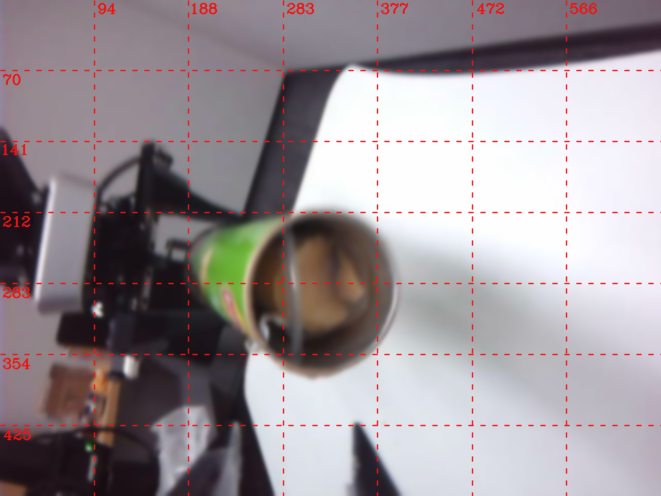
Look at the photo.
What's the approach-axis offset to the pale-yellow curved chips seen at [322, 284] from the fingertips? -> roughly 4.2 inches
